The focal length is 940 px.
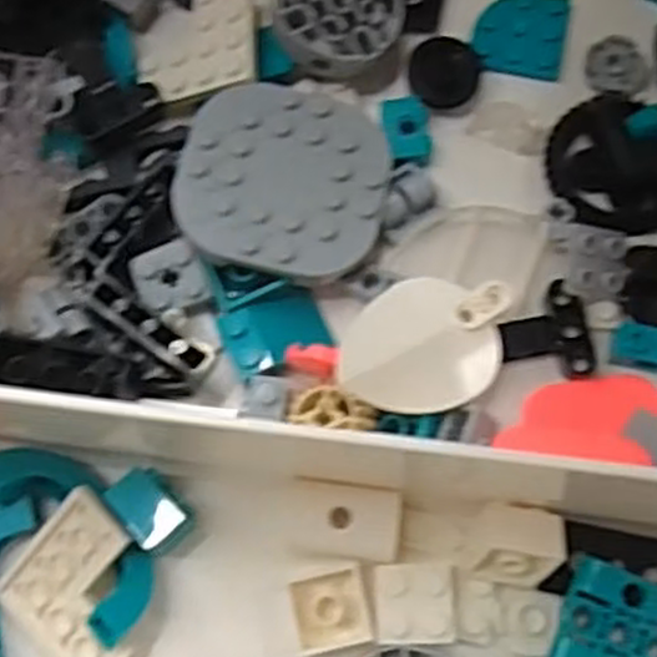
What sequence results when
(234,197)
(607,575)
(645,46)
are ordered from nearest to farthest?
1. (607,575)
2. (234,197)
3. (645,46)

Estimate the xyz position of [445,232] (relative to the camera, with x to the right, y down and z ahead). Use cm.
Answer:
(2.8, -2.3, 22.3)

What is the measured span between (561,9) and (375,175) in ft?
0.233

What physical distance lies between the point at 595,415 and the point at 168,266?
102mm

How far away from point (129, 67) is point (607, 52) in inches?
4.78

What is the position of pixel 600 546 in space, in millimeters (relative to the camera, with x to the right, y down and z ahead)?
(58, 47, 203)

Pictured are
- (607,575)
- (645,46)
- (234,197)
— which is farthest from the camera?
(645,46)

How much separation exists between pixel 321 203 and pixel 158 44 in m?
0.068

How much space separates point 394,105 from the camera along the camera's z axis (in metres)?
0.229

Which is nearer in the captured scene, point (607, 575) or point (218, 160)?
point (607, 575)

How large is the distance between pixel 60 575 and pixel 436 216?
0.117 m

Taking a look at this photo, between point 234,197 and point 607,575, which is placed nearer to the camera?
point 607,575

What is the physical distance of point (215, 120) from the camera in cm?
22.0

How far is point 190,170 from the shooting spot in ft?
0.701

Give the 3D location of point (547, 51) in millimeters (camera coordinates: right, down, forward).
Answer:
(56, -71, 237)

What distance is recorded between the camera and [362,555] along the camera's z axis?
193 millimetres

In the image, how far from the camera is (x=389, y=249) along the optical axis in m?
0.222

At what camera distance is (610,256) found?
8.43 inches

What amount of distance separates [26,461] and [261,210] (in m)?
0.075

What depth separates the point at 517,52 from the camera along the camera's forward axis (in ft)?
0.777

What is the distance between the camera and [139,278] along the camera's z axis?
0.214 metres

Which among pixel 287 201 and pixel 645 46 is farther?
pixel 645 46

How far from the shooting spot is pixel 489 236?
0.222m
